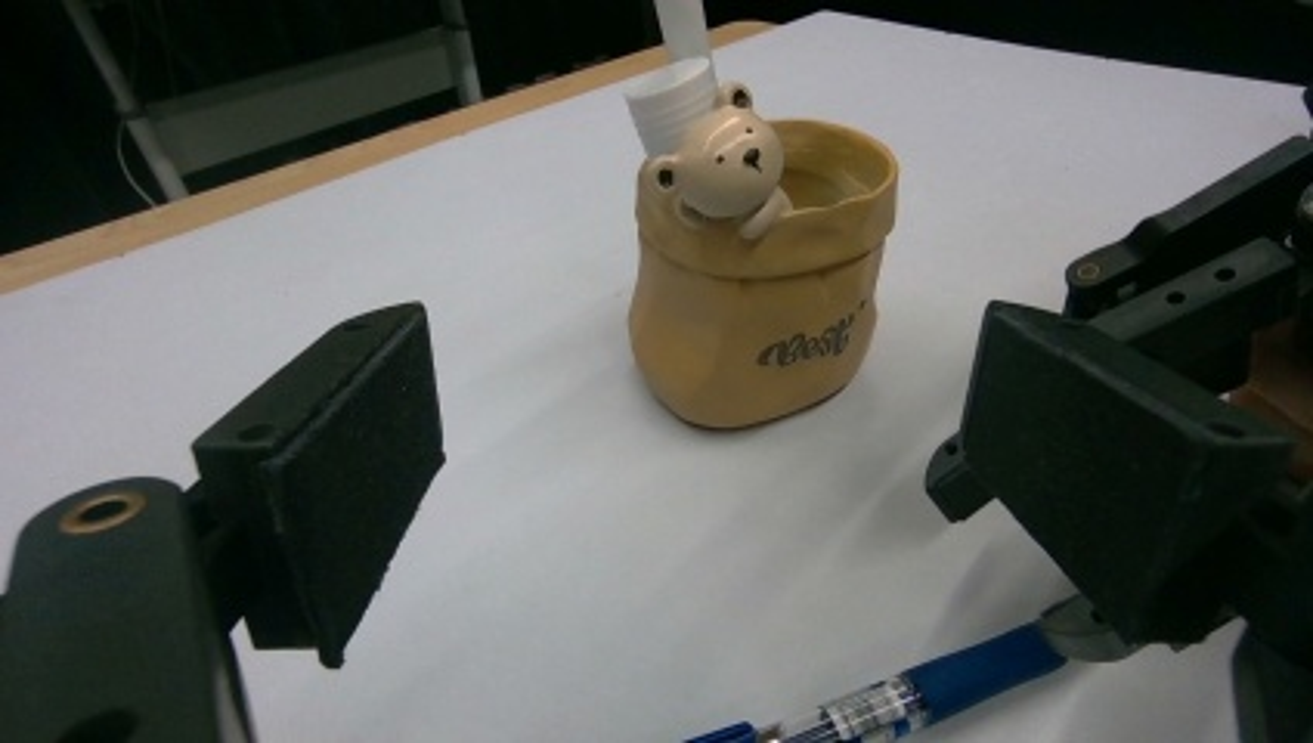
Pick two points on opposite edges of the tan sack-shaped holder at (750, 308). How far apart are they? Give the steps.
True size ≈ 7.3 cm
Opposite edges: (638, 266), (873, 280)
Size in pixels = √((873 − 638)² + (280 − 266)²) = 235 px
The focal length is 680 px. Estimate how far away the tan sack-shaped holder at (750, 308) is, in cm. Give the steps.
Depth = focal length × true size ÷ size in pixels = 680 × 7.3 ÷ 235 = 21.1 cm
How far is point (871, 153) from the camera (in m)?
0.21
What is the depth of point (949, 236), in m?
0.32
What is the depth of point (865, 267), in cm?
20.2
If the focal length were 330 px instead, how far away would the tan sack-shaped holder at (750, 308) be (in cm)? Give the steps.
Depth = focal length × true size ÷ size in pixels = 330 × 7.3 ÷ 235 = 10.3 cm
